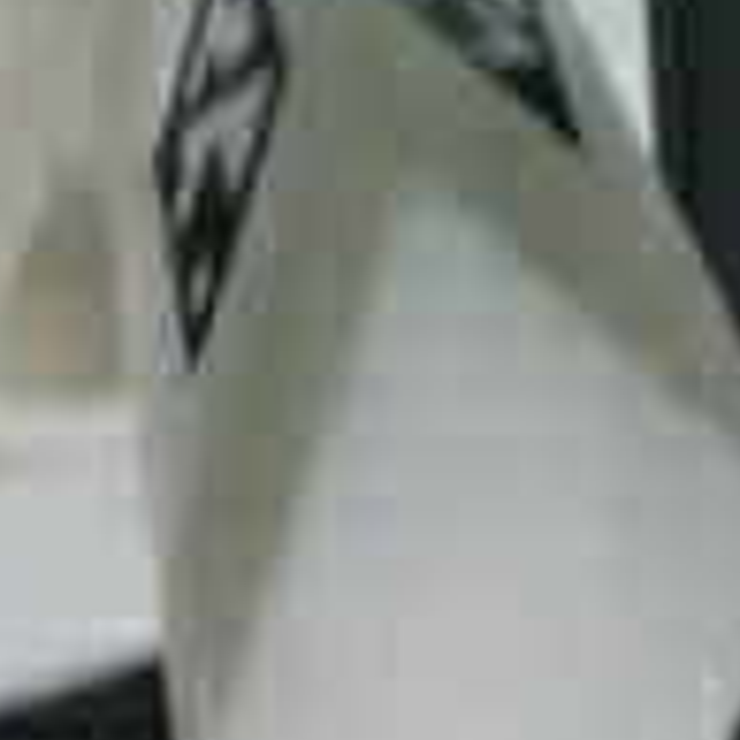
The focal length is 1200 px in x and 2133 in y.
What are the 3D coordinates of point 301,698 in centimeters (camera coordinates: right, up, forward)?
(-0.5, -1.4, 9.2)

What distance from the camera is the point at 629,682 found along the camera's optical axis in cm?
9.4

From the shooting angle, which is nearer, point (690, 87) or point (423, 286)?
point (423, 286)

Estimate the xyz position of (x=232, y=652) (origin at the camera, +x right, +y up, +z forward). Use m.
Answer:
(-0.010, -0.012, 0.092)

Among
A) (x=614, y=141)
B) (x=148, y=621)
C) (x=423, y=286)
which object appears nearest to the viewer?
(x=423, y=286)

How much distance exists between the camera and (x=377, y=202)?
8.3 cm

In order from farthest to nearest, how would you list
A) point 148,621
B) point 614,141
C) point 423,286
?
point 148,621 → point 614,141 → point 423,286

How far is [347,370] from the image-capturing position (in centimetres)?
8.4

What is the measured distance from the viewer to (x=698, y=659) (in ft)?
0.31

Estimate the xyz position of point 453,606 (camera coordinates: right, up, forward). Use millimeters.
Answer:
(6, -10, 90)

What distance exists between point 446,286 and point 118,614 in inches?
3.95

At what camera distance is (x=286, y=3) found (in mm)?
100

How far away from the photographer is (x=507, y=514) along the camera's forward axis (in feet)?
0.29

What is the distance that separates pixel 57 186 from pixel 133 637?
0.122 ft

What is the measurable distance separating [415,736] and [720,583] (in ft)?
0.08

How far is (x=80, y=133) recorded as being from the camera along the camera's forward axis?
0.17 meters

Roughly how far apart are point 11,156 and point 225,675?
0.227ft

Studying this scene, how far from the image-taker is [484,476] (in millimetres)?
87

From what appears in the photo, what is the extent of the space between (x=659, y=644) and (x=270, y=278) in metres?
0.03

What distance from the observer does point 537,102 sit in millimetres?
102

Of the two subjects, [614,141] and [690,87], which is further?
[690,87]

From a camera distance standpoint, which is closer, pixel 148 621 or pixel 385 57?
pixel 385 57
